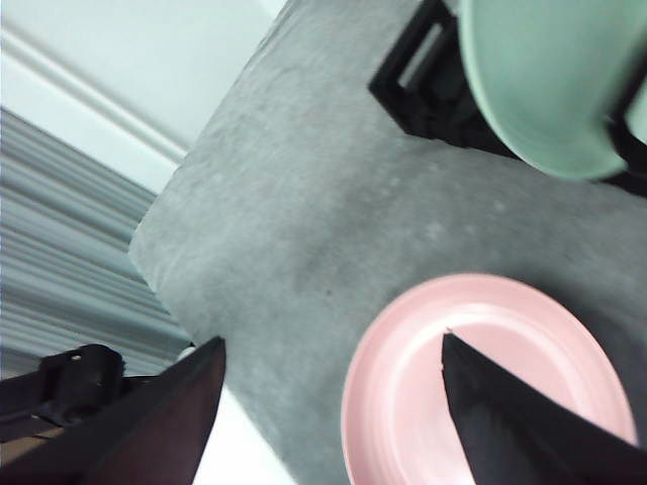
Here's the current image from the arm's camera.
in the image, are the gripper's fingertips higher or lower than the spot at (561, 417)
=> In the image, the gripper's fingertips appear higher than the spot at (561, 417).
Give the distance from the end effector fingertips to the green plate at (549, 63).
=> Distance is 11.0 inches.
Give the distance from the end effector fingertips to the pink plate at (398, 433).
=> Distance is 10.6 inches.
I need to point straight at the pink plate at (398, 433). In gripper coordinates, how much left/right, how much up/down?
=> It's 2.0 inches to the right and 7.8 inches down in the gripper's frame.
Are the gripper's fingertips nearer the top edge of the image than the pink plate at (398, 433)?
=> Yes.
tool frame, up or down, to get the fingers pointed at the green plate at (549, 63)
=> It's up in the gripper's frame.
